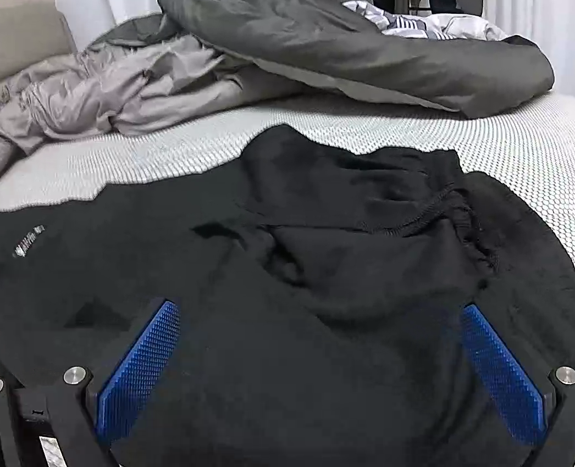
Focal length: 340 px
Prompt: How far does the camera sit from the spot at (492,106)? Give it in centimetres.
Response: ~56.1 centimetres

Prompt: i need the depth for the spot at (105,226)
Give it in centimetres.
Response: ~40.8 centimetres

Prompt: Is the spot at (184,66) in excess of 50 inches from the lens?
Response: no

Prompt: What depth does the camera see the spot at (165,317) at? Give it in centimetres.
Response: ~10.7 centimetres

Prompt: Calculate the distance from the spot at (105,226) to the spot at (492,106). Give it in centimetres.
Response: ~71.9 centimetres

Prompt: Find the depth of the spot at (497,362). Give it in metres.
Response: ~0.079 metres

